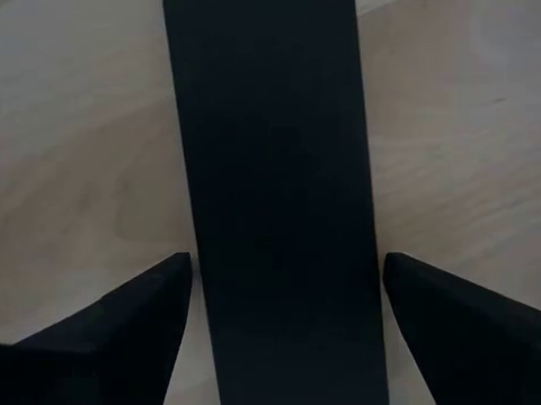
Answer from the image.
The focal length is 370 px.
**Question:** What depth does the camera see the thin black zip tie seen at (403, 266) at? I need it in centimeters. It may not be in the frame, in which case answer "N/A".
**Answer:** N/A

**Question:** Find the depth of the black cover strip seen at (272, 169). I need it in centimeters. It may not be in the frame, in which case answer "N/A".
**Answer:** 10.9cm

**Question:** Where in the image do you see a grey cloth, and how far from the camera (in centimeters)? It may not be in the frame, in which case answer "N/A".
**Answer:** N/A

